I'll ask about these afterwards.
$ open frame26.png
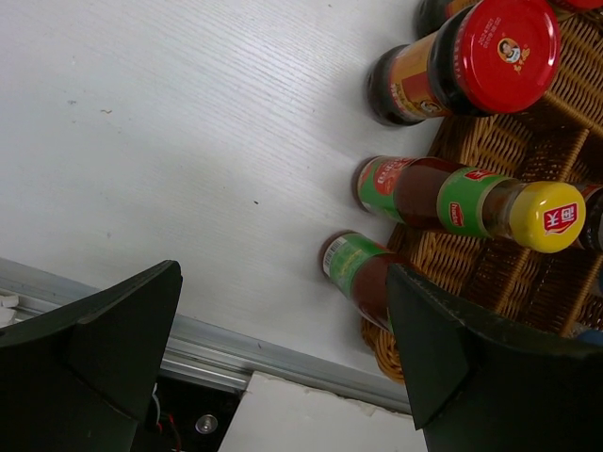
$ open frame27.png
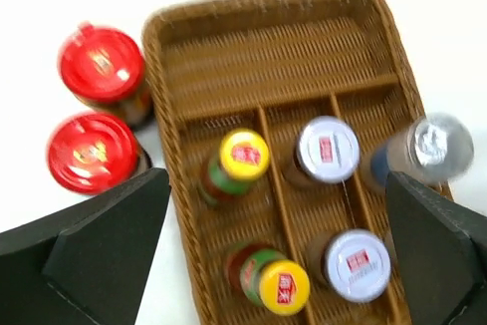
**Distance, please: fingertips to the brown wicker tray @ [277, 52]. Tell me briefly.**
Around 14.5 inches to the brown wicker tray @ [277, 52].

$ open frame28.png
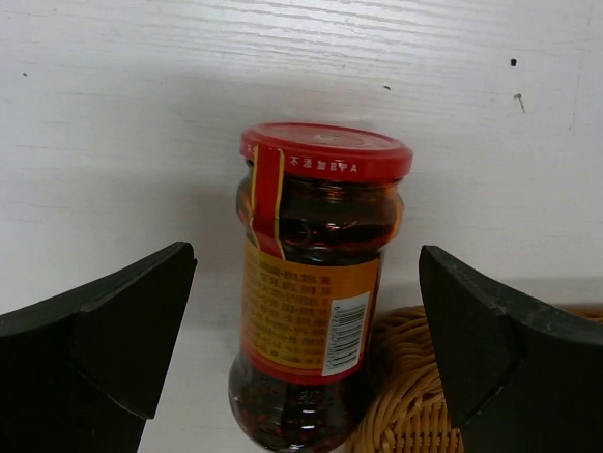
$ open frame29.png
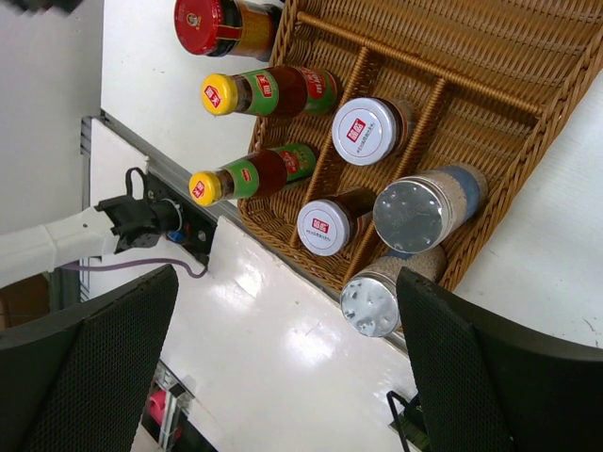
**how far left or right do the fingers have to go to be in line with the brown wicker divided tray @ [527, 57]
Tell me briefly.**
Something like 8.3 inches to the right.

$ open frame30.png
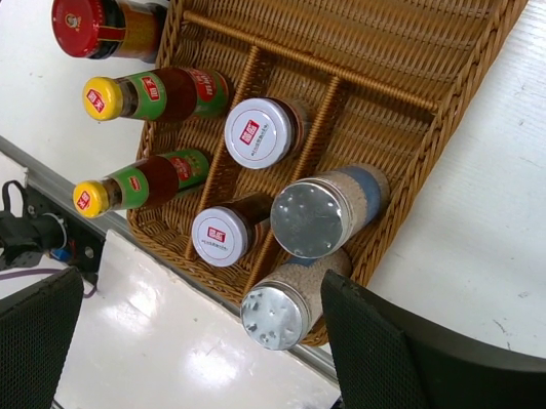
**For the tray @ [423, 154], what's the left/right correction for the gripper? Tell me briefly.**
About 6.8 inches to the right.

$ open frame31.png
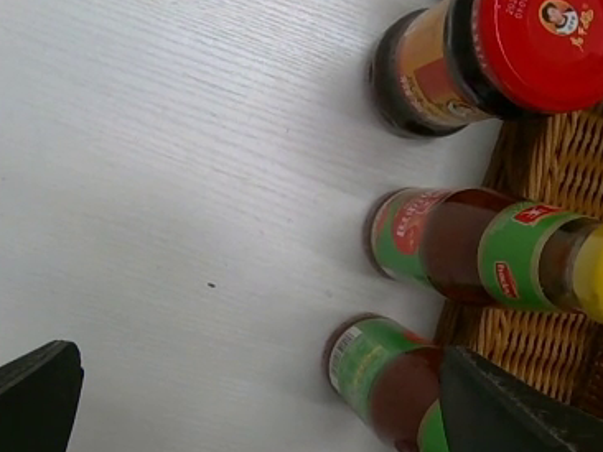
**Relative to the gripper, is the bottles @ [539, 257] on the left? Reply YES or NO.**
NO.

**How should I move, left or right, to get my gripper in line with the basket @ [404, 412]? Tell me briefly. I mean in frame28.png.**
Looks like right.

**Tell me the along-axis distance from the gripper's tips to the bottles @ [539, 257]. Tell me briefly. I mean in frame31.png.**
Roughly 2.4 inches ahead of the tips.

